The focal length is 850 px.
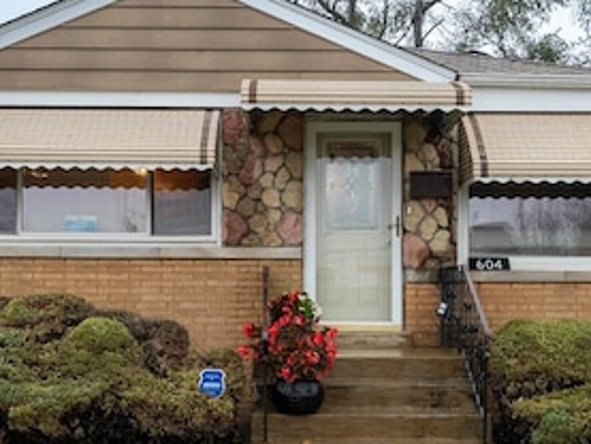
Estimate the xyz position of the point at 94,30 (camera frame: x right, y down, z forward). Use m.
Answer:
(-2.11, -2.00, 9.00)

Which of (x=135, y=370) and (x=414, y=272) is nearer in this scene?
(x=135, y=370)

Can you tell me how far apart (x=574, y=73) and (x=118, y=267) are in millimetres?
5352

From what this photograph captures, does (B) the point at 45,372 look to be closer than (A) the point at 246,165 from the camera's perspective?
Yes

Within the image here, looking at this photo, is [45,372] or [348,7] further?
[348,7]

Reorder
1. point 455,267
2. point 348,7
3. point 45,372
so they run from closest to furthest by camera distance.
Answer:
point 45,372 < point 455,267 < point 348,7

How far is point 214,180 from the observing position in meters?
8.92

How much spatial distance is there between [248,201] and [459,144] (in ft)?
7.55

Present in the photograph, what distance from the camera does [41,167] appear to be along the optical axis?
8214 mm

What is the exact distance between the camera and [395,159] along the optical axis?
908 cm

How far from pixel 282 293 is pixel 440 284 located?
64.6 inches

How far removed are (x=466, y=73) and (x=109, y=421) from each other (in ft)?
17.4

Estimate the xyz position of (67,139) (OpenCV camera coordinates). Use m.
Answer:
(-2.23, -0.80, 8.33)

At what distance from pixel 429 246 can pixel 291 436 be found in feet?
9.49

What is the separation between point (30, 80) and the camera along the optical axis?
8926 mm

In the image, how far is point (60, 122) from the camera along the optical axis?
28.1ft

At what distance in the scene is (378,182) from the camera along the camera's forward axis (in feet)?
29.9

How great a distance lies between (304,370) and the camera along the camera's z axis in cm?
706

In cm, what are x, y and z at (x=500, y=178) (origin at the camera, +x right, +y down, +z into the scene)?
(202, -43, 846)

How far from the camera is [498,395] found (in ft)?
23.2

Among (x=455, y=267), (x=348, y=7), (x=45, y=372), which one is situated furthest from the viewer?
(x=348, y=7)

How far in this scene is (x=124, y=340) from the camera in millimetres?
6933

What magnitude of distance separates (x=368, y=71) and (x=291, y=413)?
3.81 metres
